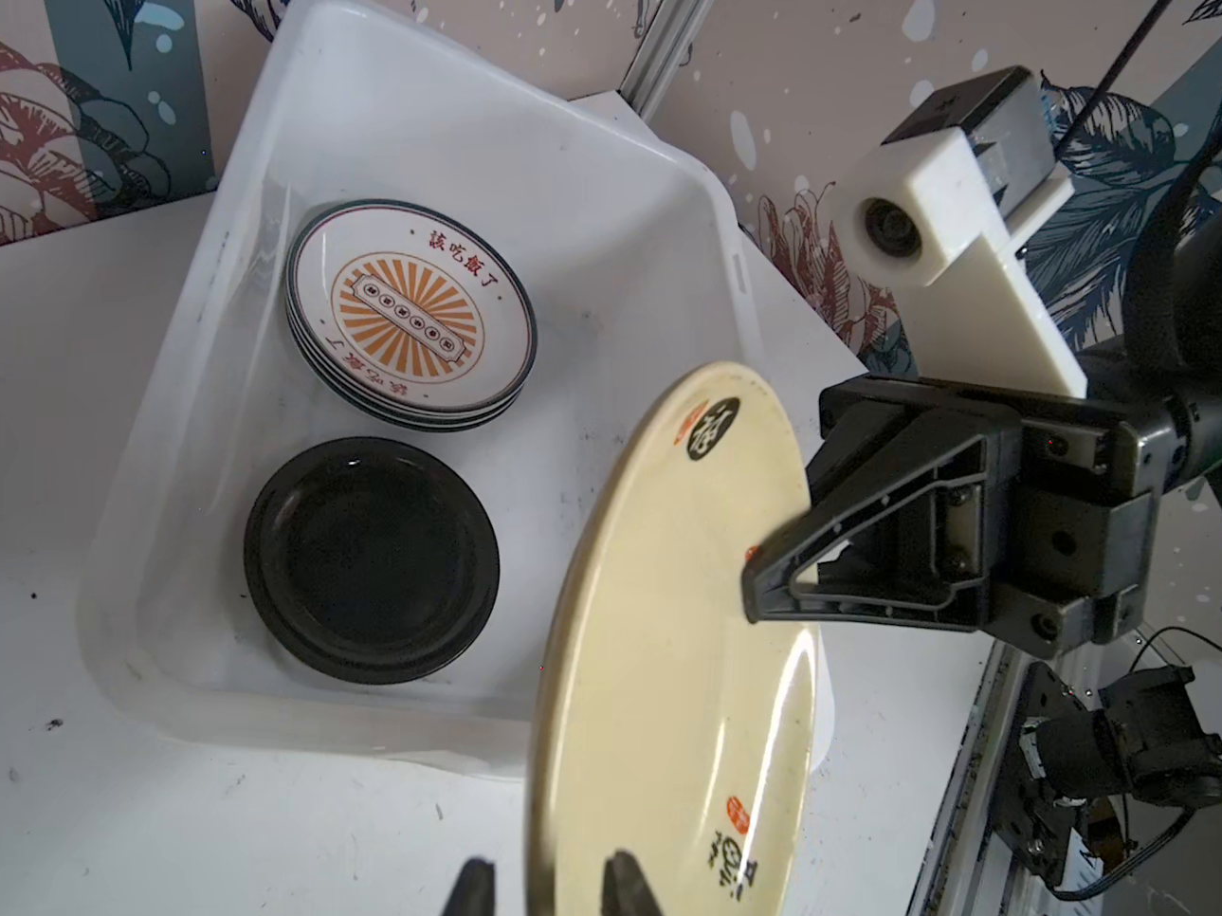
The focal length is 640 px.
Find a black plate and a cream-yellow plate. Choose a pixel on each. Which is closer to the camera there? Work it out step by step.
Black plate: pixel (372, 557), depth ~ 39.4 cm
Cream-yellow plate: pixel (668, 774), depth ~ 16.6 cm
Comparison: 16.6 < 39.4
Closer: cream-yellow plate
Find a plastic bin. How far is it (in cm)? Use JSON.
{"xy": [384, 114], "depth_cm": 44.2}
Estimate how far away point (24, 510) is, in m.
0.338
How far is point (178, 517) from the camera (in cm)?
24.3
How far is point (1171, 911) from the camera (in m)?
0.563
